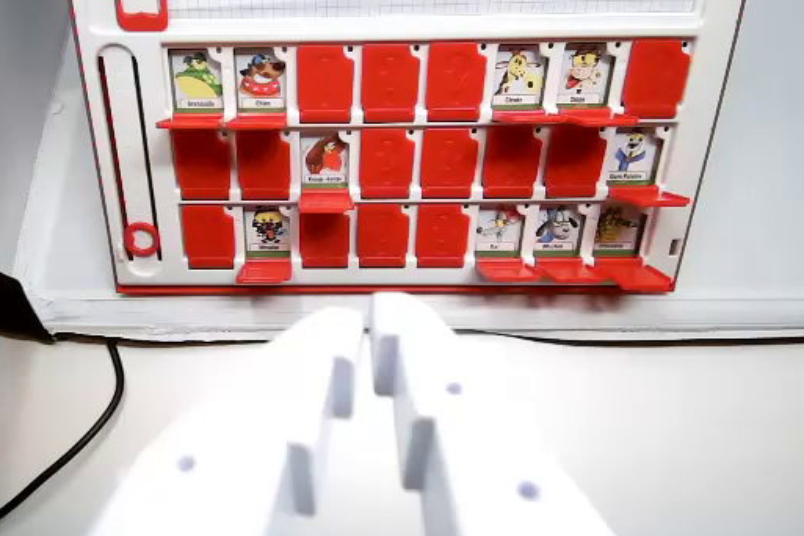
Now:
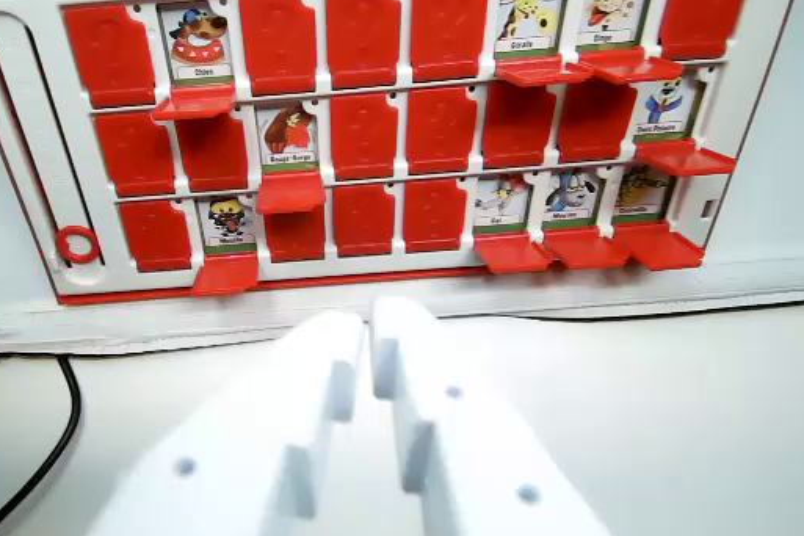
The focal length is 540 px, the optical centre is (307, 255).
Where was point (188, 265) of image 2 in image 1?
[231, 265]
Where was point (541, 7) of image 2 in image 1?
[528, 72]
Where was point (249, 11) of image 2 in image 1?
[304, 58]
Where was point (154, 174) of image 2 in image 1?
[213, 182]
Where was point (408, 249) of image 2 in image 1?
[419, 265]
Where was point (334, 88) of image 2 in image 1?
[365, 122]
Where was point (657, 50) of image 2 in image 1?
[621, 110]
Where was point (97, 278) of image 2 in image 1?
[154, 271]
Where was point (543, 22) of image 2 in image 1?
[529, 84]
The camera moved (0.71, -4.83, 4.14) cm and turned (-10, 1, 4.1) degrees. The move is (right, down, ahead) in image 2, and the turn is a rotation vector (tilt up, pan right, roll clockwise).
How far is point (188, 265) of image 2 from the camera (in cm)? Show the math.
Match in image 1: (231, 265)
Lens distortion: small
Corrected for the turn = (231, 265) rotated by (10, -1, -4.1) degrees = (218, 176)
Disparity in y = 176 - 265 = -89 px
Pixels from centre = 176 - 255 = -79 px
Depth = (focal length * move down - pixels from centre * move ahead) / disparity = (540 * (-4.83) - (-79) * 4.14) / (-89) = (-2608.2 - (-327.06)) / (-89) = -2281.14 / (-89) = 25.6 cm
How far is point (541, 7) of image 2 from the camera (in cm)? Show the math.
Match in image 1: (528, 72)
Lens distortion: small
Corrected for the turn = (528, 72) rotated by (10, -1, -4.1) degrees = (517, -56)
Disparity in y = -56 - 7 = -63 px
Pixels from centre = -56 - 255 = -311 px
Depth = (focal length * move down - pixels from centre * move ahead) / disparity = (540 * (-4.83) - (-311) * 4.14) / (-63) = (-2608.2 - (-1287.54)) / (-63) = -1320.66 / (-63) = 21.0 cm
